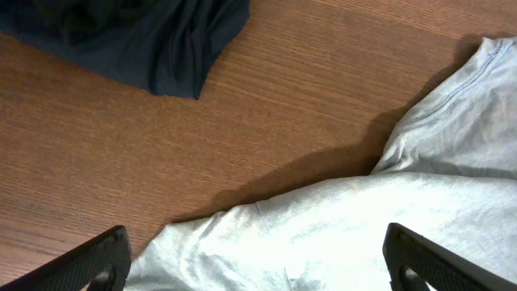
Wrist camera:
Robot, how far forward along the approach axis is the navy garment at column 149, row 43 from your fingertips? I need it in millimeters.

138 mm

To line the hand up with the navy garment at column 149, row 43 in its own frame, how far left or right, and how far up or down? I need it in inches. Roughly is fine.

3 in left and 2 in up

